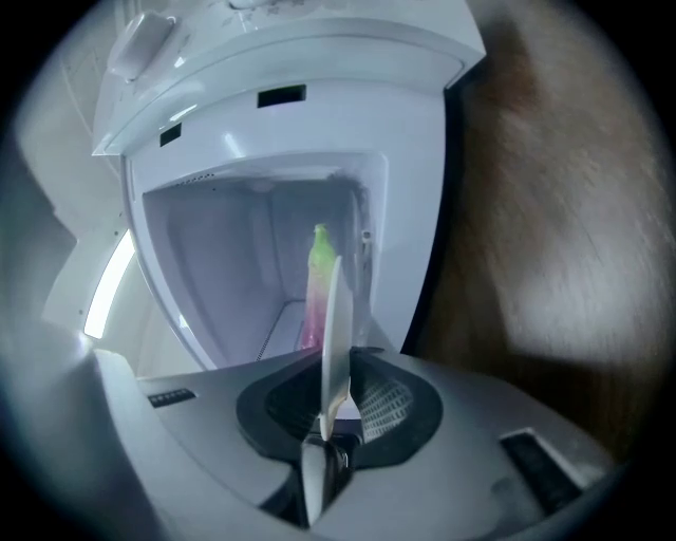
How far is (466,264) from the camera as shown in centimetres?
7.8

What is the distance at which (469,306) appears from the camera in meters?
0.073

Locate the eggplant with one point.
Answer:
(312, 312)

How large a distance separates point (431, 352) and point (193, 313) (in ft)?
0.727

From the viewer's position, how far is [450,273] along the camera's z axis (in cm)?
9.2

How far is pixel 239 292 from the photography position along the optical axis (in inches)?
8.78

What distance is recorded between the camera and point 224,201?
171 millimetres

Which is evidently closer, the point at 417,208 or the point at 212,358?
the point at 417,208

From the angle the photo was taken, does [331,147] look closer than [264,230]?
Yes

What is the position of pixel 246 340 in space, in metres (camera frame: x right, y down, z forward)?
(-0.152, 0.121, 0.227)

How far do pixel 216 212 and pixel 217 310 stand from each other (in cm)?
12.0

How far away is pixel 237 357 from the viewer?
194mm

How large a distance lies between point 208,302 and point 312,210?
247mm

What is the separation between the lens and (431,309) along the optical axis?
0.111 m

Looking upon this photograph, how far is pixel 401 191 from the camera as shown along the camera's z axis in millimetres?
72

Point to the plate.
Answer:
(336, 316)

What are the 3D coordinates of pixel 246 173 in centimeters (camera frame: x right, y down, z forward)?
(-7.2, -7.3, 10.4)

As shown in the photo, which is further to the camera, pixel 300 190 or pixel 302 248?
pixel 302 248

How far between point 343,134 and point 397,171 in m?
0.031
